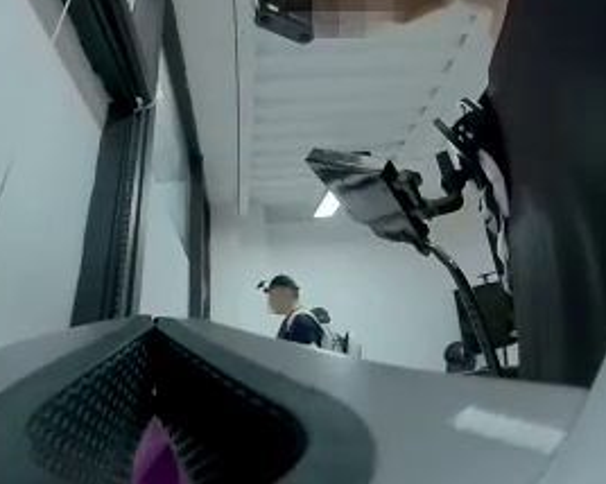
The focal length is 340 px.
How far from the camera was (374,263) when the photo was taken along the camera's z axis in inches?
175.48

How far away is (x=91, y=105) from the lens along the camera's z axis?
54.8 centimetres

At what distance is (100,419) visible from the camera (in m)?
0.08

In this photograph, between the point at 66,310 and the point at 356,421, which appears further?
the point at 66,310

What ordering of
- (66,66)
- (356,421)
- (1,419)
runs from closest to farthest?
(1,419) < (356,421) < (66,66)

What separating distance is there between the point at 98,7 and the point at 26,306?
0.50m

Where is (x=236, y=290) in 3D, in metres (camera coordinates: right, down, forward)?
(-0.656, 0.510, 3.563)

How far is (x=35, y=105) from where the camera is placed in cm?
34.6

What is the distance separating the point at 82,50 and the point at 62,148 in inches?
8.20

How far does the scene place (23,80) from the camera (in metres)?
0.31

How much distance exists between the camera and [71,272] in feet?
1.70

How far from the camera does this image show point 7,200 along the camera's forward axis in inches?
12.37

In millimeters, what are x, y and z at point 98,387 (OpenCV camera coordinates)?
(-46, 39, 74)

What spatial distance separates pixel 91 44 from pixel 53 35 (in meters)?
0.10

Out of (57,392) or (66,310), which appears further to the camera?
(66,310)

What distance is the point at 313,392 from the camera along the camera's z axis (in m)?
0.08

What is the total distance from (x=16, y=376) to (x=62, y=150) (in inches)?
21.22

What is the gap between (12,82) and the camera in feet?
0.94

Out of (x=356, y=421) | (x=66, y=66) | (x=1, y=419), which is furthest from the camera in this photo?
(x=66, y=66)

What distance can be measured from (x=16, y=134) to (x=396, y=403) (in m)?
0.47

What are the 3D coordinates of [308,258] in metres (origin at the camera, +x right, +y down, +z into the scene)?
(0.067, 0.195, 4.166)

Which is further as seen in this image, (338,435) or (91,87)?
(91,87)

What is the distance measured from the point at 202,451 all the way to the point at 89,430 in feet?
0.11
